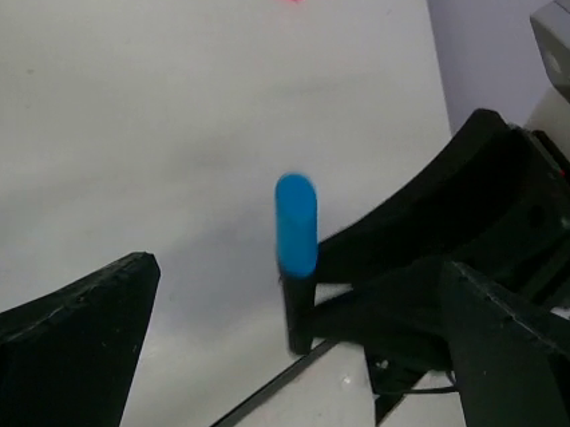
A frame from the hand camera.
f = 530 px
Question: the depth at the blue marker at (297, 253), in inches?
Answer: Looking through the camera, the blue marker at (297, 253) is about 8.8 in away.

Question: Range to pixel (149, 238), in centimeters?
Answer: The camera sees pixel (149, 238) at a depth of 38.7 cm.

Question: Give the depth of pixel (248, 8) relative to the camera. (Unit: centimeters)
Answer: Pixel (248, 8) sits 47.9 cm from the camera.

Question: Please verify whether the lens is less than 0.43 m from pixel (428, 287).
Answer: yes

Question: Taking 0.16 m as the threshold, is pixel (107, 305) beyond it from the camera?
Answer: no

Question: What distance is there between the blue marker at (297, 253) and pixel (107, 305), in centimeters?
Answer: distance from the blue marker at (297, 253) to pixel (107, 305) is roughly 11.2 cm

